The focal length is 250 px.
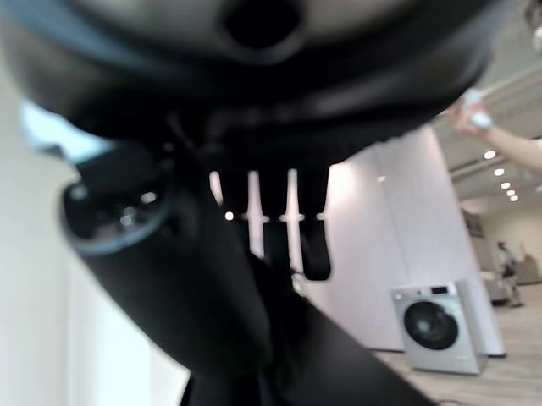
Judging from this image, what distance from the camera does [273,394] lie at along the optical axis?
0.086 meters

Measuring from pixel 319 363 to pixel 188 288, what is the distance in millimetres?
52

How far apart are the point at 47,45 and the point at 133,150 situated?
24 millimetres

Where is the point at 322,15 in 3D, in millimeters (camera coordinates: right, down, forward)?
(9, -36, 46)

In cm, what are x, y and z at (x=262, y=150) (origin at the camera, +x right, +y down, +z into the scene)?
(-0.2, -1.7, 7.1)

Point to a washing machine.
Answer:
[437, 326]

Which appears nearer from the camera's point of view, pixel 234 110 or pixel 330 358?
pixel 234 110

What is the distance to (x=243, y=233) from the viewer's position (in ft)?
0.415

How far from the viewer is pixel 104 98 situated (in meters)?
0.055

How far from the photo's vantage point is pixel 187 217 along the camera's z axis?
0.224 feet

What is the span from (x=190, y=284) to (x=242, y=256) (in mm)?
21

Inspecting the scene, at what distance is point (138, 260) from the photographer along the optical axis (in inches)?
2.54

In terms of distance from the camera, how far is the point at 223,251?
79mm

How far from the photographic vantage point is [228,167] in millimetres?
79

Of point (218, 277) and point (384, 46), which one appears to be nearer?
point (384, 46)

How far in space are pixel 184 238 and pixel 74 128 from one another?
0.036 meters

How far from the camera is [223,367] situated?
0.085m

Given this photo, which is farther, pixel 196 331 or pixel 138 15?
pixel 196 331
